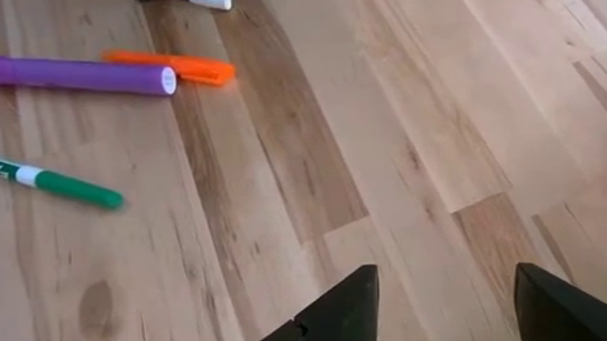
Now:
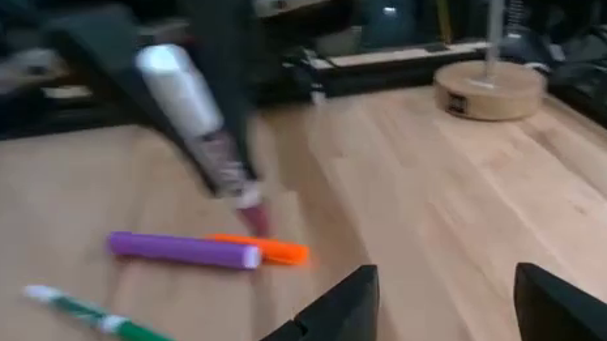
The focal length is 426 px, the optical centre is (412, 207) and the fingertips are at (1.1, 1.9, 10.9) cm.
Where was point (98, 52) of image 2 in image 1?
out of view
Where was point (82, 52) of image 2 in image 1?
out of view
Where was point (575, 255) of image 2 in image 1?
[527, 58]
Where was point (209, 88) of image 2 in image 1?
out of view
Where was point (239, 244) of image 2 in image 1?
[145, 67]
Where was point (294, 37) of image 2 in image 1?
out of view
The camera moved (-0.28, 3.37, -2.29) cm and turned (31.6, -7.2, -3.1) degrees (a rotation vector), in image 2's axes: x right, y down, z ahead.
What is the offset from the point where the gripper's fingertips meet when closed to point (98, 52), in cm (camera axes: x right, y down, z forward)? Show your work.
In image 1: out of view, so can't triangulate
Depth ≈ 15.2 cm
Right of the camera ≈ -11.4 cm
Down from the camera ≈ -5.6 cm
Offset = (right, down, depth) - fingertips = (-11.4, -5.6, 15.2) - (1.1, 1.9, 10.9) = (-12.5, -7.5, 4.3) cm
If I closed now, would that point be between the fingertips? no
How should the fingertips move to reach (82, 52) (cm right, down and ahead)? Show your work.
In image 1: out of view, so can't triangulate
Depth ≈ 15.2 cm
Right of the camera = (x - centre x) × depth / focal length = (82 - 412) × 15.2 / 426 = -11.8 cm
Down from the camera = (y - centre y) × depth / focal length = (52 - 207) × 15.2 / 426 = -5.5 cm
Offset = (right, down, depth) - fingertips = (-11.8, -5.5, 15.2) - (1.1, 1.9, 10.9) = (-12.9, -7.4, 4.3) cm
If I closed now, would that point be between the fingertips? no
